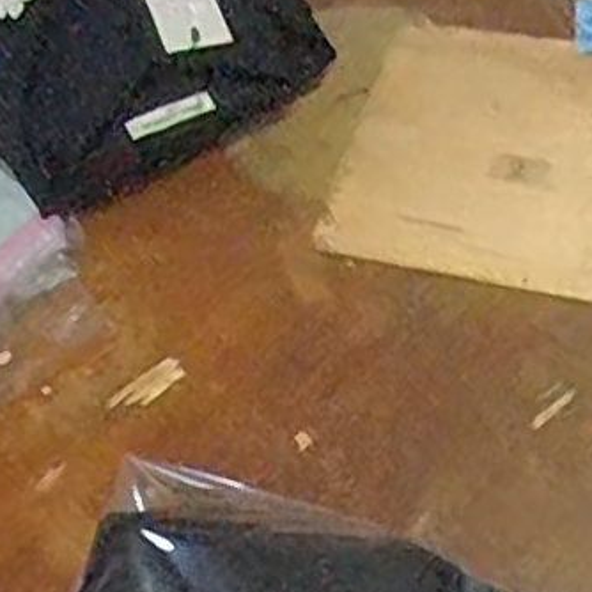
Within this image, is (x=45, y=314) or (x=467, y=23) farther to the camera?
(x=467, y=23)

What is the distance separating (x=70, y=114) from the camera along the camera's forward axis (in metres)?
0.831

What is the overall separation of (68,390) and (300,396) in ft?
0.523

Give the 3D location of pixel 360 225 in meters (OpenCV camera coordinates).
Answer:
(0.048, -0.052, 0.787)

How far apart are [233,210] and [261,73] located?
119 millimetres

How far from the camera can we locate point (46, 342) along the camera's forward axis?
0.758 meters

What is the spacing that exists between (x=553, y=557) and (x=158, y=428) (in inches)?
10.80

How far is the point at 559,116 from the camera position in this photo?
0.813m

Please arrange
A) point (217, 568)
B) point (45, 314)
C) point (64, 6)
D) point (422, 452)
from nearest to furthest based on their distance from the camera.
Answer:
point (217, 568), point (422, 452), point (45, 314), point (64, 6)

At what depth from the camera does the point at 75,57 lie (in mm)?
841

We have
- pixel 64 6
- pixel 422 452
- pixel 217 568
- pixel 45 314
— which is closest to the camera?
pixel 217 568

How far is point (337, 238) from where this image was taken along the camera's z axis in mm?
785

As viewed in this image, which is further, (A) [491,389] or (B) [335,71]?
(B) [335,71]

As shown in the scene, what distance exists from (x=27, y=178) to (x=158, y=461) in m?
0.258

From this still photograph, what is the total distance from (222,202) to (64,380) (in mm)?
177

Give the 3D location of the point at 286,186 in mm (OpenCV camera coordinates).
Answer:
(-7, -82, 811)

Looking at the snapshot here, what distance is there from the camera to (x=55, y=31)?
0.847m

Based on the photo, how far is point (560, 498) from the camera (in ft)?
2.114

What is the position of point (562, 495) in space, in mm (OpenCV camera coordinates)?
(166, 125, 646)

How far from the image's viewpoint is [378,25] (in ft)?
2.947

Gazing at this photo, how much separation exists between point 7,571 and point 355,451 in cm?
23.0

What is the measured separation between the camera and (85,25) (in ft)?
2.777

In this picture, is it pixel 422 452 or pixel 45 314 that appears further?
pixel 45 314
